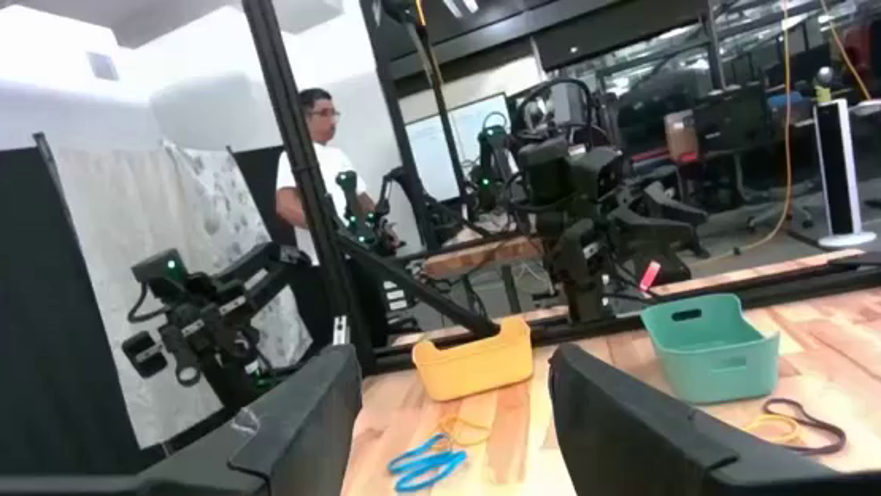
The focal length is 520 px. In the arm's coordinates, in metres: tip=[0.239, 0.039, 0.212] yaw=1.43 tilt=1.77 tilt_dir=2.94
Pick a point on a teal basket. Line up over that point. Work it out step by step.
Teal basket: pixel (718, 355)
Spot straight below the gripper: below the picture
Offset right in the picture ≈ 0.234 m
Offset up in the picture ≈ 0.345 m
Picture right, in the arm's axes = (cos(yaw), sin(yaw)) = (cos(1.43), sin(1.43)) = (0.140, 0.990)
Picture up, in the arm's axes = (-sin(yaw), cos(yaw)) = (-0.990, 0.140)
Move = offset right * picture right + offset up * picture up = 0.234 * (0.140, 0.990) + 0.345 * (-0.990, 0.140) = (-0.309, 0.280) m
Target = tip + move = (0.239, 0.039) + (-0.309, 0.280) = (-0.070, 0.319) m
Length of the move = sqrt((-0.309)^2 + 0.280^2) = 0.417 m
Lined up already (within 0.02 m)? 0.417 >= 0.02, so no
